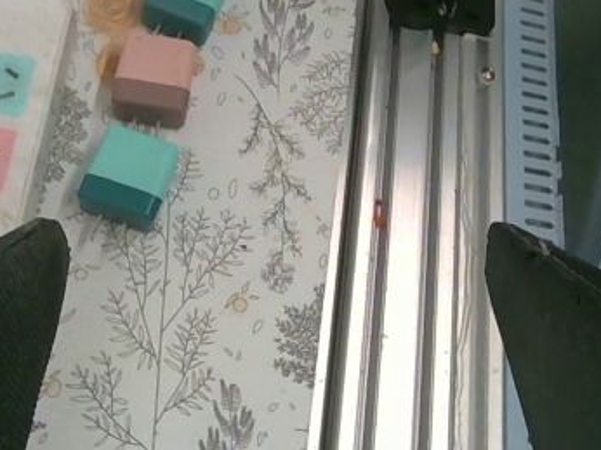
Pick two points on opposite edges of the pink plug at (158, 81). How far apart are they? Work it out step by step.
Actual size ≈ 4.1 cm
Endpoints: (116, 71), (190, 89)
Size in the image = √((190 − 116)² + (89 − 71)²) = 76 px
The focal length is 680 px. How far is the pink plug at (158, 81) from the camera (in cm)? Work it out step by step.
Depth = focal length × actual size ÷ size in the image = 680 × 4.1 ÷ 76 = 36.7 cm
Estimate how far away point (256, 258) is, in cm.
36.8
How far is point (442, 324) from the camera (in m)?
0.372
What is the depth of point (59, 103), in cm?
36.9
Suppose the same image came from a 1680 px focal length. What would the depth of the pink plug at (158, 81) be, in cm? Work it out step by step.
Depth = focal length × actual size ÷ size in the image = 1680 × 4.1 ÷ 76 = 90.6 cm
